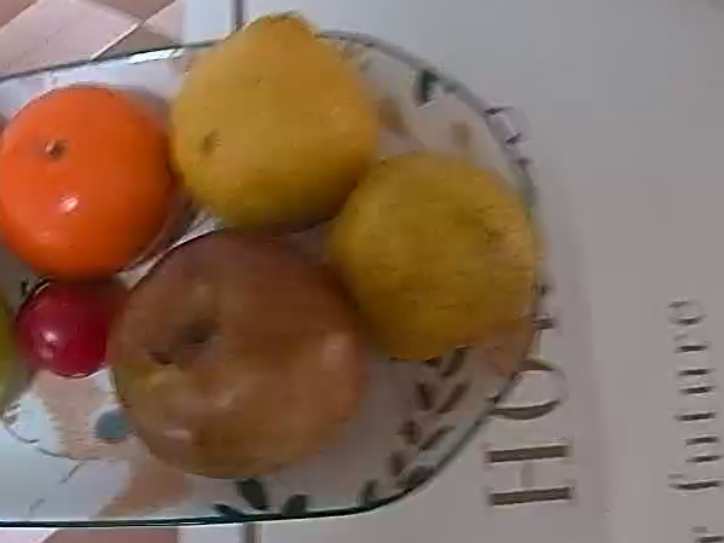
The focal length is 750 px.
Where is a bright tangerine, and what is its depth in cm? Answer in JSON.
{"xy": [82, 183], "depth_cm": 20.5}
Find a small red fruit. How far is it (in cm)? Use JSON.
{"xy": [67, 328], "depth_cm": 21.8}
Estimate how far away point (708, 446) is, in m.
0.211
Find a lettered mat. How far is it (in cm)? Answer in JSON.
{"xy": [626, 376], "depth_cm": 22.1}
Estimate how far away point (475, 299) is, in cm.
17.7
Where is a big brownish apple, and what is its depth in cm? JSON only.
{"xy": [242, 354], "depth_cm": 17.3}
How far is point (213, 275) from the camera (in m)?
0.182
